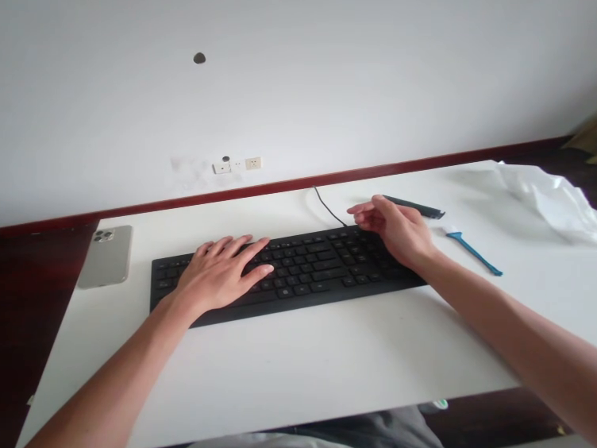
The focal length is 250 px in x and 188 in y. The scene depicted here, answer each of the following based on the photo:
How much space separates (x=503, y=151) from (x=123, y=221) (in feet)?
6.027

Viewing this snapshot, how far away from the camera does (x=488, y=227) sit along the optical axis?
19.81 inches

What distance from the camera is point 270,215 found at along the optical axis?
1.585ft

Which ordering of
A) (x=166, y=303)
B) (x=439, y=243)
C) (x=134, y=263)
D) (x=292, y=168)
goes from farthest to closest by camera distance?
(x=292, y=168) → (x=439, y=243) → (x=134, y=263) → (x=166, y=303)

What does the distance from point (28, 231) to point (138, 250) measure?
5.909 feet

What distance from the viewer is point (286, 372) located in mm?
309

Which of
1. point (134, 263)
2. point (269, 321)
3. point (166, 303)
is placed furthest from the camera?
point (134, 263)

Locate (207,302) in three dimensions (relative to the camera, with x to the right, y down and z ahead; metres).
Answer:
(-0.115, 0.130, 0.296)

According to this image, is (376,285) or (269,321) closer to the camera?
(269,321)

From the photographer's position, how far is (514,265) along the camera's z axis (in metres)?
0.465

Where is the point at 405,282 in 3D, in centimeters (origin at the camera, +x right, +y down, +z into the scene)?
(14.3, 10.8, 39.3)

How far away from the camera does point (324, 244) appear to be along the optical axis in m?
0.425

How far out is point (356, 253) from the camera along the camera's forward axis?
16.52 inches

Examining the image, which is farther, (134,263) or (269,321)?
(134,263)

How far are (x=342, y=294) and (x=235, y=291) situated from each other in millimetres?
149

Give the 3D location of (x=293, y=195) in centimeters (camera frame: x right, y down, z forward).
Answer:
(-1.3, -7.9, 53.0)

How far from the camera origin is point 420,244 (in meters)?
0.355

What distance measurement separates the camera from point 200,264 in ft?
1.138

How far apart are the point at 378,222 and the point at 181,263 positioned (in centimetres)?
32.9

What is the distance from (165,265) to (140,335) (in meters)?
0.143

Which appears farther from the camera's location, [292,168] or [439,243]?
[292,168]

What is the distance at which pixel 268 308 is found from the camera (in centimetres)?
33.8

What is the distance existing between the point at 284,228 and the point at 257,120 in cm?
106.2
